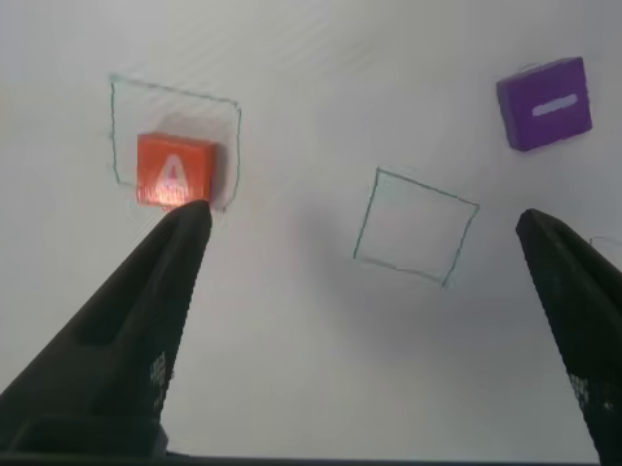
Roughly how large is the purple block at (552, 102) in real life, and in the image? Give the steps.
Actual size ≈ 3.3 cm
Edge pixels: (504, 117), (587, 92)
Size in pixels = √((587 - 504)² + (117 - 92)²) = 87 px
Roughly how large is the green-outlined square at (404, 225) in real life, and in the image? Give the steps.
Actual size ≈ 5.1 cm
Edge pixels: (366, 213), (463, 245)
Size in pixels = √((463 - 366)² + (245 - 213)²) = 102 px
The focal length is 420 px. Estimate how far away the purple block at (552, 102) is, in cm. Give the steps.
Depth = focal length · actual size / size in pixels = 420 · 3.3 / 87 = 15.9 cm
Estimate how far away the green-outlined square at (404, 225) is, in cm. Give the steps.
Depth = focal length · actual size / size in pixels = 420 · 5.1 / 102 = 21.0 cm
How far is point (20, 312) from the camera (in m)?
0.223
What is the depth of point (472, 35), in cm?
17.3
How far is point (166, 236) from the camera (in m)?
0.106
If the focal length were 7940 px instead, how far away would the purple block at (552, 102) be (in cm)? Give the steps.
Depth = focal length · actual size / size in pixels = 7940 · 3.3 / 87 = 301.2 cm
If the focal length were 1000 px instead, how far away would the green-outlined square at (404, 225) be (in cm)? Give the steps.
Depth = focal length · actual size / size in pixels = 1000 · 5.1 / 102 = 50.0 cm
